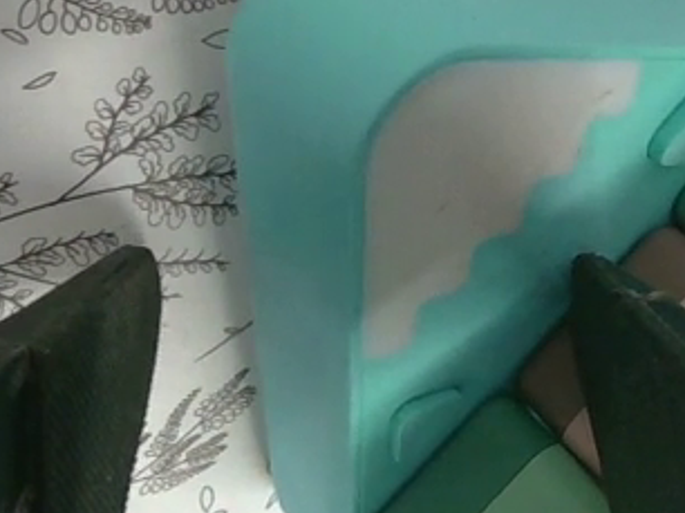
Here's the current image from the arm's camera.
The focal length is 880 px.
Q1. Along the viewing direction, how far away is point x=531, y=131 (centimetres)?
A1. About 11.4cm from the camera.

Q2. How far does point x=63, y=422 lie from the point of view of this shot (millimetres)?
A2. Maybe 107mm.

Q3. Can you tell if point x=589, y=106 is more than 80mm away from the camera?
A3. Yes

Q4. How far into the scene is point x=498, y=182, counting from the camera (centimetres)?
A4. 11.7cm from the camera.

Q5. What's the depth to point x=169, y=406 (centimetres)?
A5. Around 17.8cm.

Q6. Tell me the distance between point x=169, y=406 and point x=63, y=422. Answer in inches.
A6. Straight line: 2.8in.

